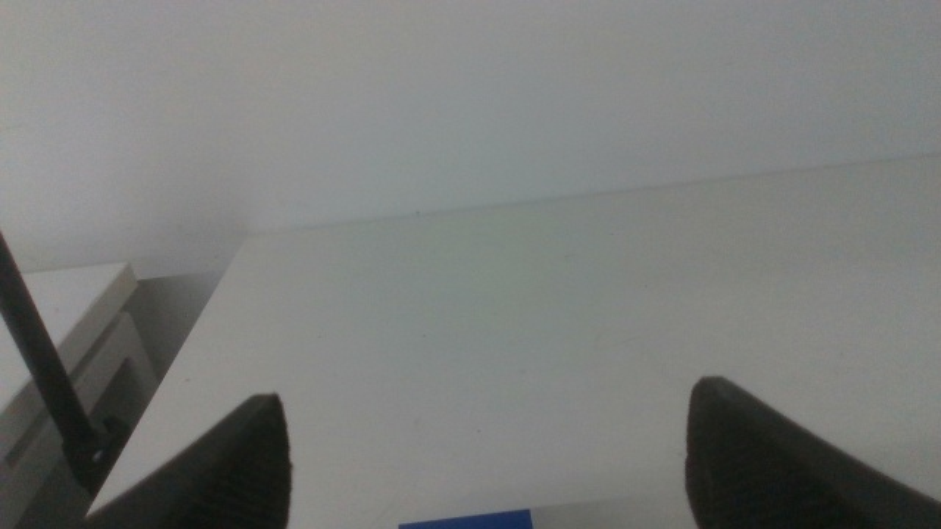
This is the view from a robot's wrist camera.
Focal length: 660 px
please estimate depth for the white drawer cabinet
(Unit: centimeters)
About 59.0 cm
